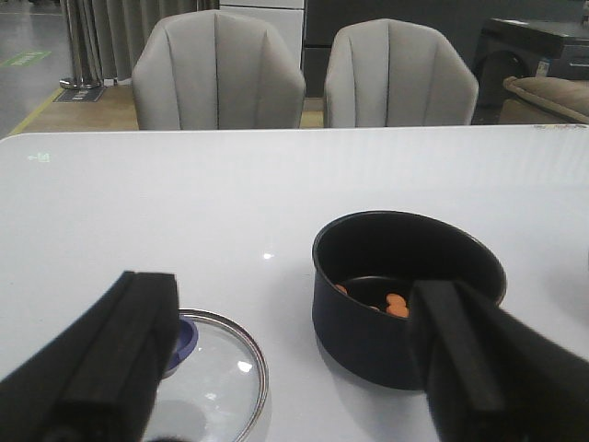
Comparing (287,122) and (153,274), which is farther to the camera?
(287,122)

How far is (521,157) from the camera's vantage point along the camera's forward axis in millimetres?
885

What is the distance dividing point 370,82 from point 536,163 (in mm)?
631

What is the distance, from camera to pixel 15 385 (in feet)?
0.22

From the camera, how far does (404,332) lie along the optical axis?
13.59 inches

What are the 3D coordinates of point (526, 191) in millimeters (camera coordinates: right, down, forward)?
(384, -16, 754)

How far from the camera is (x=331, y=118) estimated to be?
1.30 metres

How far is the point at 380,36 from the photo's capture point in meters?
1.38

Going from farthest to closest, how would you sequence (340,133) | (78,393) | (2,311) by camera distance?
(340,133), (2,311), (78,393)

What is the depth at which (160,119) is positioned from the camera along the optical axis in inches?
48.98

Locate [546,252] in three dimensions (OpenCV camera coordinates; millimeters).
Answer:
(326, 68, 592)

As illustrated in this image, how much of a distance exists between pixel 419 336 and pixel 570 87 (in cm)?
184.7

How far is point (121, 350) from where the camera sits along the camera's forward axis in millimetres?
78

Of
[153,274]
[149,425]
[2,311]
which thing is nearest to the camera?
[153,274]

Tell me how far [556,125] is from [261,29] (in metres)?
0.81

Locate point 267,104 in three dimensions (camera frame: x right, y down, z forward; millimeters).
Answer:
(-82, -281, 1319)

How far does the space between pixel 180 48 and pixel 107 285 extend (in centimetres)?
93.2

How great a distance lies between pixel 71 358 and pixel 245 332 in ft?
1.20

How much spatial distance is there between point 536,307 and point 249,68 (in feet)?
3.39

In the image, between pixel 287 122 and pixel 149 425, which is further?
pixel 287 122

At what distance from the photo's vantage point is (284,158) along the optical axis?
2.684 ft

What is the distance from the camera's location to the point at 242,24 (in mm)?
1317
